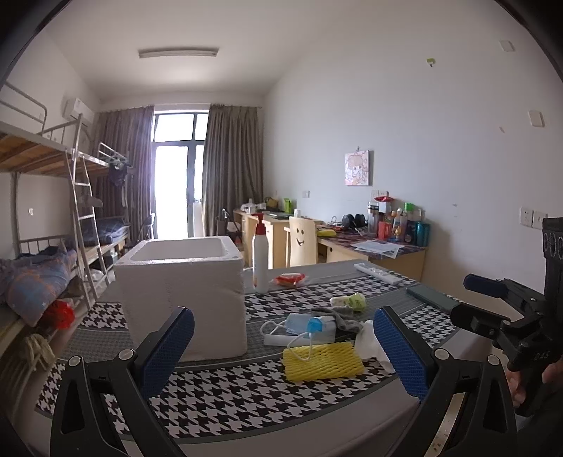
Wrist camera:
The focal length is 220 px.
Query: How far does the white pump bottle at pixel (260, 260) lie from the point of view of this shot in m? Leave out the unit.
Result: 0.522
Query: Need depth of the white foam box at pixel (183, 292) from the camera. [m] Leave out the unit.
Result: 0.252
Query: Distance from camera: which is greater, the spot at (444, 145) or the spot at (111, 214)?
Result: spot at (111, 214)
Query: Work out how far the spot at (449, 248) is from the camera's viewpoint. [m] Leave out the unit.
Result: 1.023
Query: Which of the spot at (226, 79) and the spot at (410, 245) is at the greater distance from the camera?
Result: spot at (226, 79)
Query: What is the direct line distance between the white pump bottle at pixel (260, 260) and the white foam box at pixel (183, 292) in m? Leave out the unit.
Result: 0.281
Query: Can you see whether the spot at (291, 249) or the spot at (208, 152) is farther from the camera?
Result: spot at (208, 152)
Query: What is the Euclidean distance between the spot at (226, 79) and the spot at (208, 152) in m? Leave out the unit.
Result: 1.413
